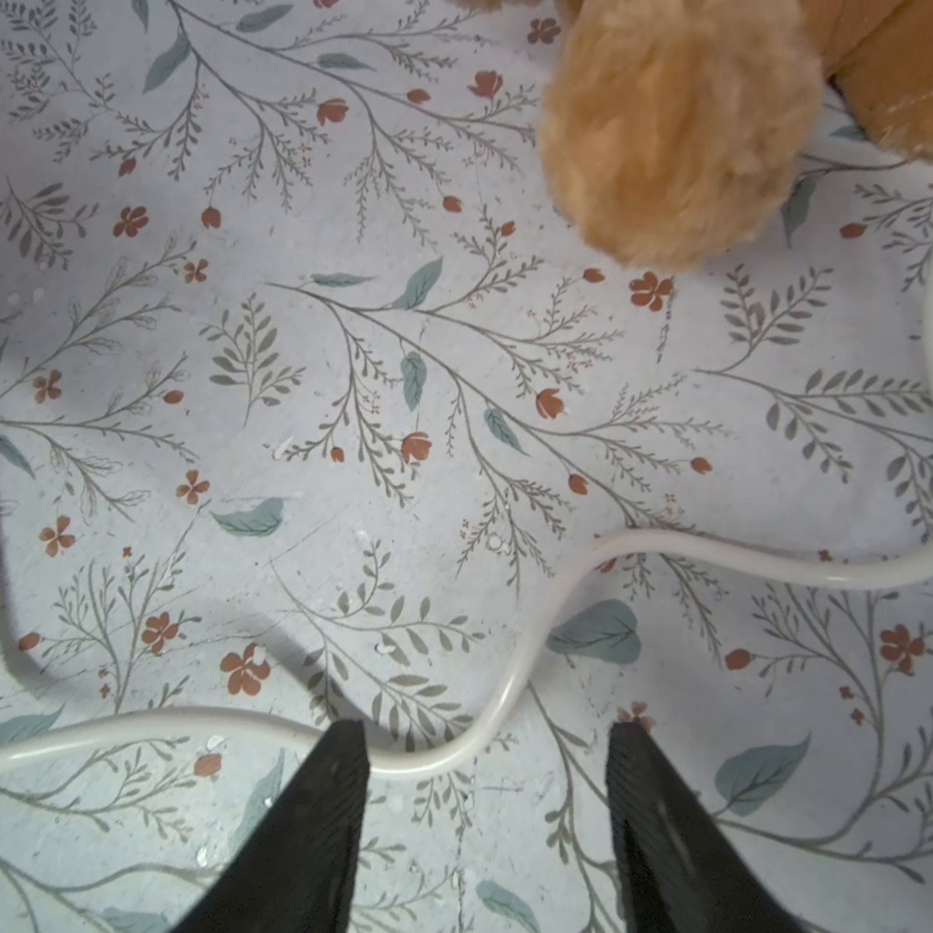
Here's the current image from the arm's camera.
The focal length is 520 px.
(1) Is the gripper to the left of the brown teddy bear seen at 686,89 in the image? Return JSON.
Solution: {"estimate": true}
(2) How far ahead, along the approach direction, is the brown teddy bear seen at 686,89 from the gripper fingers? Answer in mm. Return JSON.
Solution: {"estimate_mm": 67}
(3) In the camera on the hand, the brown teddy bear seen at 686,89 is how much up or down from the gripper center line? Answer in mm. Return JSON. Count up as positive.
Solution: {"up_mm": 103}
